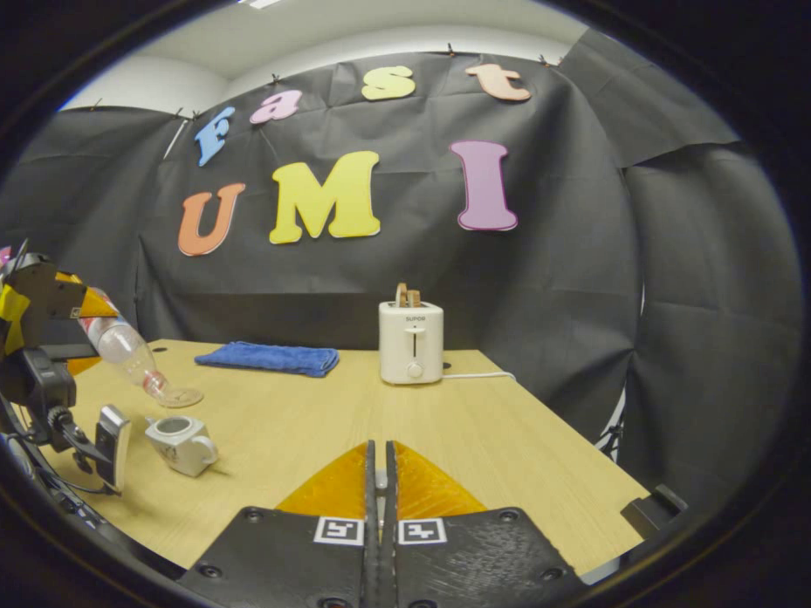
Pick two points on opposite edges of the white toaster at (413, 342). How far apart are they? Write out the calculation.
Real size ≈ 11.4 cm
Edges: (380, 342), (442, 342)
Size in pixels = 442 − 380 = 62 px
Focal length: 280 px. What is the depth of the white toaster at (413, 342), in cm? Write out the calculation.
Depth = focal length × real size ÷ size in pixels = 280 × 11.4 ÷ 62 = 51.5 cm
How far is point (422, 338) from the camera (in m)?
0.495
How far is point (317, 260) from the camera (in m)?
0.731
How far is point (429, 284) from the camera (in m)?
0.691
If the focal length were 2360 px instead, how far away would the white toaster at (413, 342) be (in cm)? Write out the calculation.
Depth = focal length × real size ÷ size in pixels = 2360 × 11.4 ÷ 62 = 433.9 cm
